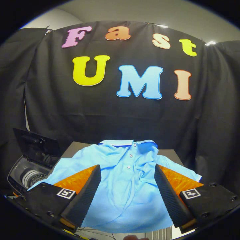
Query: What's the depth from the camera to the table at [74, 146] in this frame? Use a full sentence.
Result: The table at [74, 146] lies at roughly 343 mm from the camera.
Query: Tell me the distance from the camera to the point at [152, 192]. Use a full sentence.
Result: From the viewpoint of this photo, the point at [152, 192] is 160 mm away.
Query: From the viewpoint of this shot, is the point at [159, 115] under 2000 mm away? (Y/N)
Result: Y.
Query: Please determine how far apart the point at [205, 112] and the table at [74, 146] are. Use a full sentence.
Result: The actual distance between the point at [205, 112] and the table at [74, 146] is close to 942 mm.
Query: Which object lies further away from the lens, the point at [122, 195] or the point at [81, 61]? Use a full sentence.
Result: As for the point at [122, 195] and the point at [81, 61], the farther away is the point at [81, 61].
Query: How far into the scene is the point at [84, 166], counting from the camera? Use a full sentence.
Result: The camera is separated from the point at [84, 166] by 227 mm.
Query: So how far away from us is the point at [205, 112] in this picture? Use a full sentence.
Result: From where the picture was taken, the point at [205, 112] is about 698 mm away.
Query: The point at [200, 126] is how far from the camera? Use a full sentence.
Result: The range from the camera to the point at [200, 126] is 737 mm.
